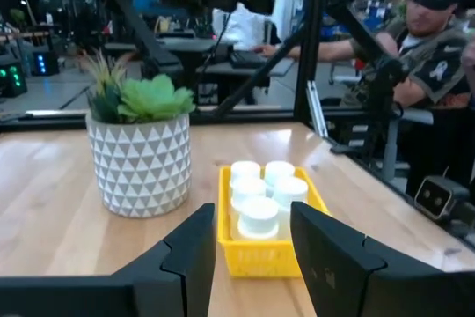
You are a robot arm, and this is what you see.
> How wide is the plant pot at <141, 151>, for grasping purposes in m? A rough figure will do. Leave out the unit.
0.12
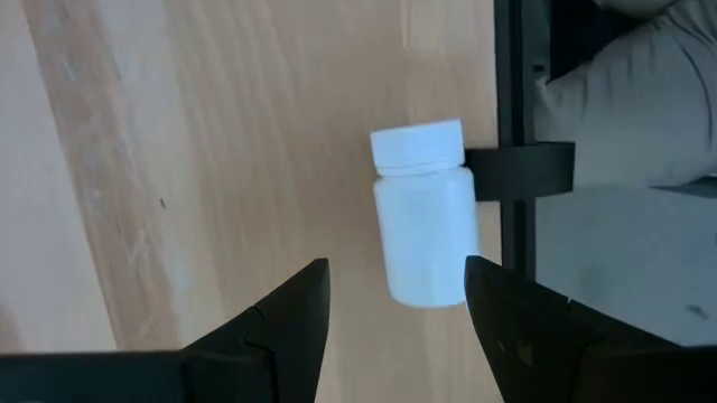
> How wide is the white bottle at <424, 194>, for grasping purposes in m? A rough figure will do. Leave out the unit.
0.04
